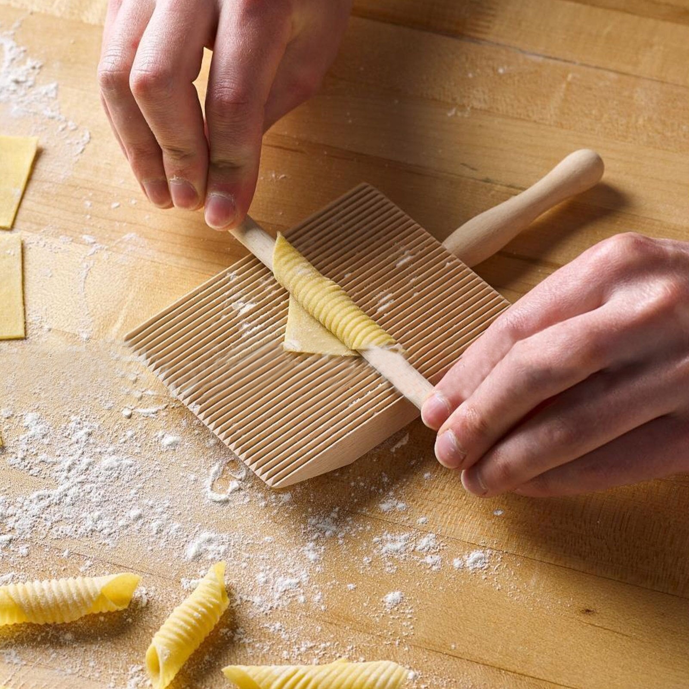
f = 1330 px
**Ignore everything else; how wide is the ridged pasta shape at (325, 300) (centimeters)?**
1.3

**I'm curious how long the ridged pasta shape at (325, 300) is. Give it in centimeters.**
4.7

